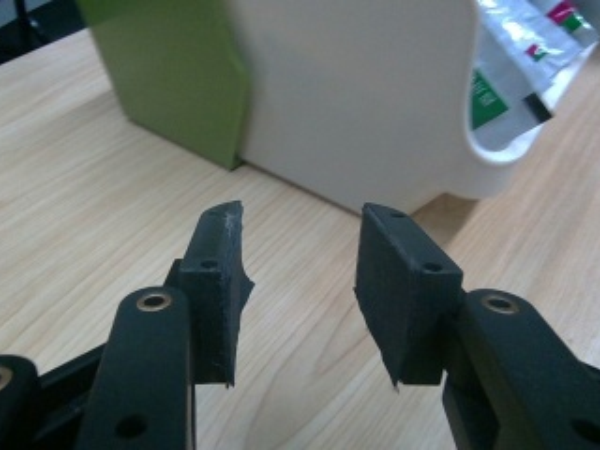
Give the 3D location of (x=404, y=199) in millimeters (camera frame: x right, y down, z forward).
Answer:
(46, -11, 186)

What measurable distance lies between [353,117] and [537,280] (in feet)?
0.344

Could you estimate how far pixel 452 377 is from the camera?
76mm

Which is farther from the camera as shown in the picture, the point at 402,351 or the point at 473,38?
the point at 473,38

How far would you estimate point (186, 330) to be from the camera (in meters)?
0.063

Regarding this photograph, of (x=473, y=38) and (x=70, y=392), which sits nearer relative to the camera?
(x=70, y=392)

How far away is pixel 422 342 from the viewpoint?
0.260ft

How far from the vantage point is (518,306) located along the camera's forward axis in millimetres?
72

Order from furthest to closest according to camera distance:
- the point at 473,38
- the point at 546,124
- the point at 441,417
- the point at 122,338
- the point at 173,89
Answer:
the point at 546,124 → the point at 173,89 → the point at 441,417 → the point at 473,38 → the point at 122,338

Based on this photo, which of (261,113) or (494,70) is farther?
(261,113)

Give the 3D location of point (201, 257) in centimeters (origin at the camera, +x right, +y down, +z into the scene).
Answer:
(-1.9, 0.6, 7.7)

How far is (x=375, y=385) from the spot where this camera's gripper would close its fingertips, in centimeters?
7.2

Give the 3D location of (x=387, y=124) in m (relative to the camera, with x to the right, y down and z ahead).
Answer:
(0.034, -0.040, 0.164)

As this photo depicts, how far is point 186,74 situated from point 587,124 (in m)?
0.236

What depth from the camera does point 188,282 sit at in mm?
73

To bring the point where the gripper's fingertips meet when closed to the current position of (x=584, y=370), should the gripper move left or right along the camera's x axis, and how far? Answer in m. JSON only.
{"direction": "right", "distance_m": 0.039}

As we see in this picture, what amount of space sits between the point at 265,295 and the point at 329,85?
0.311 ft

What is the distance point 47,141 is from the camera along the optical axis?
0.292 m

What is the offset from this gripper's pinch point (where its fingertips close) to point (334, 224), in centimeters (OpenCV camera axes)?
(1.8, -0.8, 9.8)

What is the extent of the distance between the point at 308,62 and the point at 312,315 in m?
0.106

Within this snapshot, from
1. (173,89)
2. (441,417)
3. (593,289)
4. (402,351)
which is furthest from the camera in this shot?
(173,89)

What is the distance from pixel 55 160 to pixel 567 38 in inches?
11.93

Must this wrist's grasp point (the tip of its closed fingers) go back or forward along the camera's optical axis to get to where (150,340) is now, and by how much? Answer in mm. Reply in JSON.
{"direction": "back", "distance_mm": 54}

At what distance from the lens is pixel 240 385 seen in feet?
0.512

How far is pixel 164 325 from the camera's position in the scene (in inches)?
2.49

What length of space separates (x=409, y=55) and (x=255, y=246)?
0.365 feet

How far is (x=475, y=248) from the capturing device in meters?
0.196
